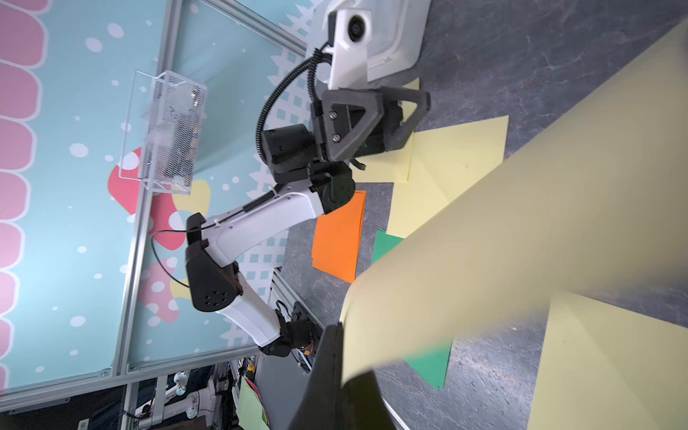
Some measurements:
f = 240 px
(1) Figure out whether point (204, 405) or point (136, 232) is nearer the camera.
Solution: Point (136, 232) is in front.
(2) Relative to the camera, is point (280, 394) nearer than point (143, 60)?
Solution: No
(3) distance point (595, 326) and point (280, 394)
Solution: 802 millimetres or so.
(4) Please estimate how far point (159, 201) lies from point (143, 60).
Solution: Straight line: 339 millimetres.
